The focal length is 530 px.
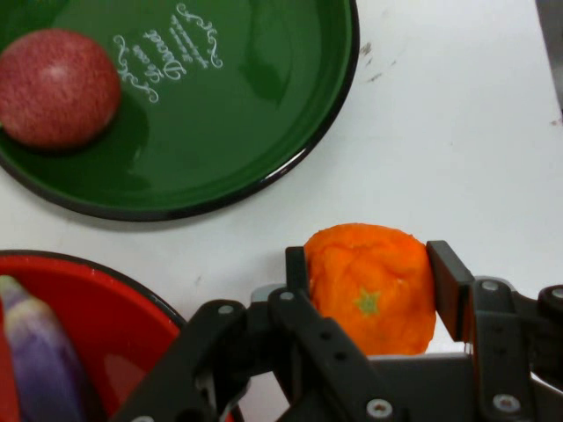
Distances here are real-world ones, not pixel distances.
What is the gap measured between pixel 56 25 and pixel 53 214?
0.122 metres

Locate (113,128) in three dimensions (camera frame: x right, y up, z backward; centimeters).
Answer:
(-9.9, 4.8, -31.5)

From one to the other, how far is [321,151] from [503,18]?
0.468 ft

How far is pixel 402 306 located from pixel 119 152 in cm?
20.1

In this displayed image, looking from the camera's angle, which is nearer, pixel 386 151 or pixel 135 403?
pixel 135 403

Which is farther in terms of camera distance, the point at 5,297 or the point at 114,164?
the point at 114,164

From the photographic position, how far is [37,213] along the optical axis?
30.5cm

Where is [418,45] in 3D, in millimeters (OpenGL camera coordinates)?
(83, 101, -327)

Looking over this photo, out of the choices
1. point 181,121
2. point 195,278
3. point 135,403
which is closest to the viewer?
point 135,403

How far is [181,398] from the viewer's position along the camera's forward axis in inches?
4.10

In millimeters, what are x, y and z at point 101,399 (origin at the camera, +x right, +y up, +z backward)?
(-89, -93, -264)

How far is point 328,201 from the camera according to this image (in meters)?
0.300

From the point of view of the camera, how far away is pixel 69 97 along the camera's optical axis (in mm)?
269

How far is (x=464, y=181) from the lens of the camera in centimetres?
30.0

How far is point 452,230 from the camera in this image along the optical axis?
292 mm

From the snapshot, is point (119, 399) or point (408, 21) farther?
point (408, 21)

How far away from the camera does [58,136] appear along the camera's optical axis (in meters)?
0.279

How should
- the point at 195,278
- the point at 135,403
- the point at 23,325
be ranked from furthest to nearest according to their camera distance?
the point at 195,278, the point at 23,325, the point at 135,403

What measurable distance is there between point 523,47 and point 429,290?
0.211 meters

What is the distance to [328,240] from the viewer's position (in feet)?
0.645

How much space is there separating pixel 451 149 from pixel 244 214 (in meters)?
0.125

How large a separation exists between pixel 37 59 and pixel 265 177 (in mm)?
126

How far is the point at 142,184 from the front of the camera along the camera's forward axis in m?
0.303
